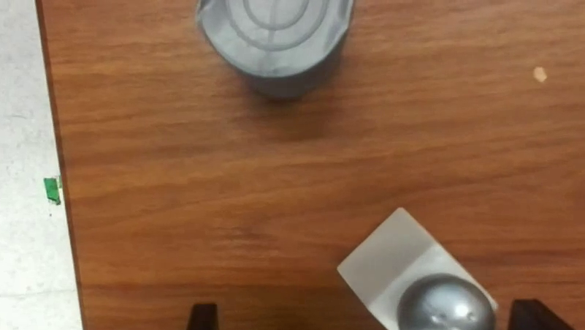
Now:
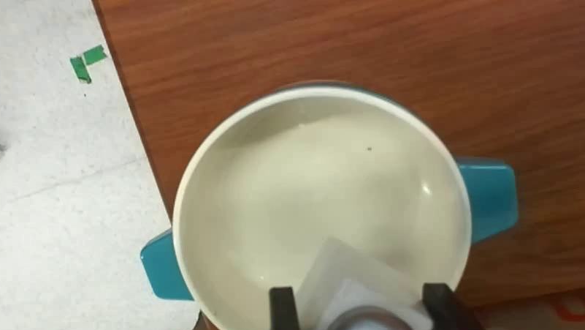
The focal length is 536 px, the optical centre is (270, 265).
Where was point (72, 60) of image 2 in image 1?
[46, 180]
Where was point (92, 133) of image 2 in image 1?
[49, 252]
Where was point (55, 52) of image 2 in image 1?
[30, 169]
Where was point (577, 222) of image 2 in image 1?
out of view
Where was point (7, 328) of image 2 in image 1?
out of view
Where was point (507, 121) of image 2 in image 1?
out of view
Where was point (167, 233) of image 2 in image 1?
out of view
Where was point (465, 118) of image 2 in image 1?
out of view
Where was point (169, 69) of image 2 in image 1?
out of view
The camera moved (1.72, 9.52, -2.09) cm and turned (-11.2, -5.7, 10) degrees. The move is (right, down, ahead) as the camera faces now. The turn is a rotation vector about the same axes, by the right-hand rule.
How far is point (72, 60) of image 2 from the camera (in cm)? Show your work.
Same point in image 1: (46, 180)
Lens distortion: small
With the camera's turn undone = (46, 180) rotated by (11.2, 5.7, -10) degrees = (78, 111)
Disparity in y = 111 - 60 = 51 px
Pixels from centre = 111 - 265 = -154 px
Depth = (focal length × move down - pixels from centre × move ahead) / disparity = (536 × 9.52 - (-154) × (-2.09)) / 51 = (5102.72 - 321.86) / 51 = 4780.86 / 51 = 93.7 cm
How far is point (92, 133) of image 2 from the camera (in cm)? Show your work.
Same point in image 1: (49, 252)
Lens distortion: small
With the camera's turn undone = (49, 252) rotated by (11.2, 5.7, -10) degrees = (98, 182)
Disparity in y = 182 - 133 = 49 px
Pixels from centre = 182 - 265 = -83 px
Depth = (focal length × move down - pixels from centre × move ahead) / disparity = (536 × 9.52 - (-83) × (-2.09)) / 49 = (5102.72 - 173.47) / 49 = 4929.25 / 49 = 100.6 cm
